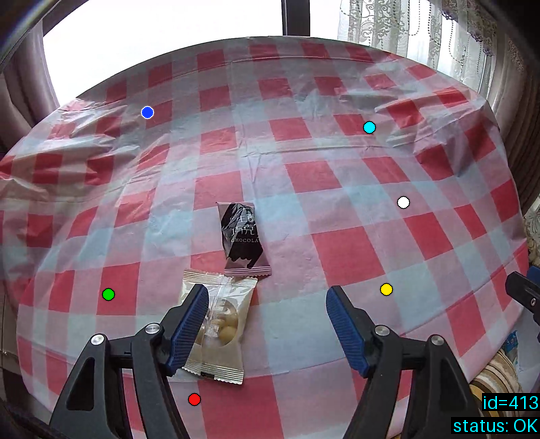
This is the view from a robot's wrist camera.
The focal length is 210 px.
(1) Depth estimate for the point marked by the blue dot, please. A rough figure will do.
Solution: Approx. 0.31 metres.
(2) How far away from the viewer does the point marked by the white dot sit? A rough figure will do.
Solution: Approx. 0.21 metres.
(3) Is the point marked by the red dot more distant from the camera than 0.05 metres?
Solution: Yes.
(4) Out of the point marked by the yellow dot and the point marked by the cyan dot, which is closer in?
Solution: The point marked by the yellow dot.
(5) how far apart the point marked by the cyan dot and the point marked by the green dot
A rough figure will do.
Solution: Approx. 0.44 metres.
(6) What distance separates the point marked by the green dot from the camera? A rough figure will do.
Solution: Approx. 0.16 metres.
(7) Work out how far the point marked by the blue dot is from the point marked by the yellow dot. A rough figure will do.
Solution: Approx. 0.47 metres.
